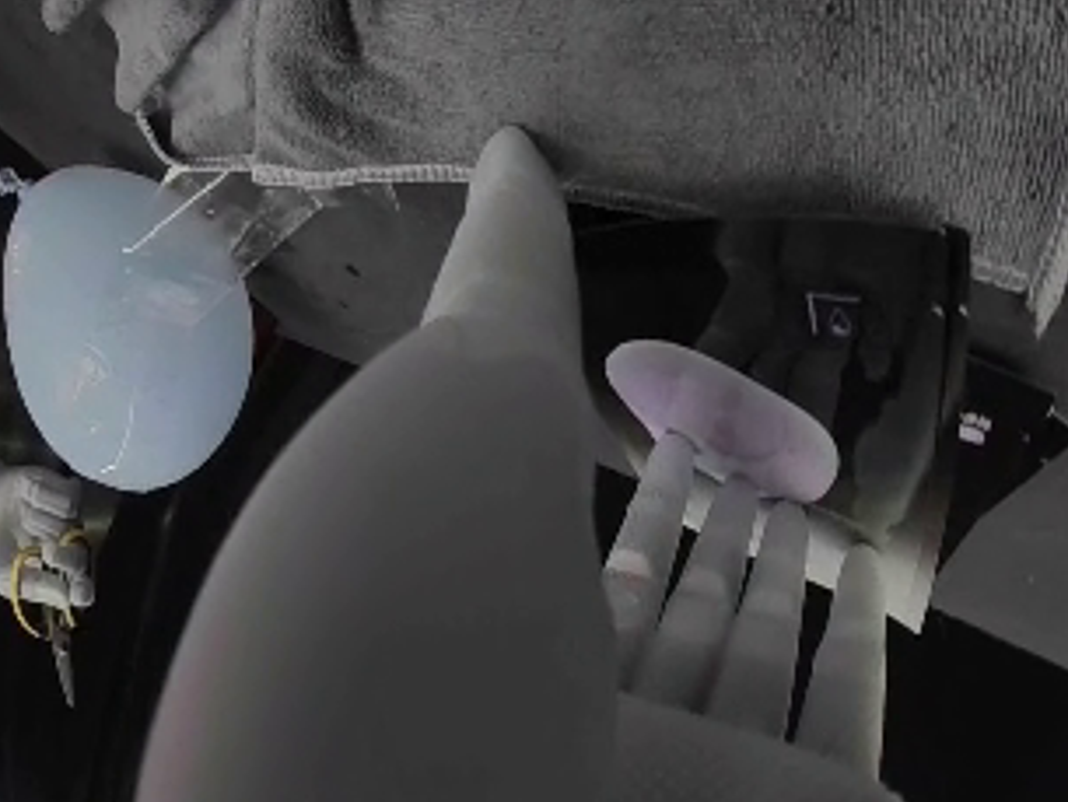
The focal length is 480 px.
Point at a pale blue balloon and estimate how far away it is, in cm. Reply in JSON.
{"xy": [124, 306], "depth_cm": 21.8}
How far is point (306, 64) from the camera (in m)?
0.093
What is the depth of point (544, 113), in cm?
9.3
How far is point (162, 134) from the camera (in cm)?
15.2
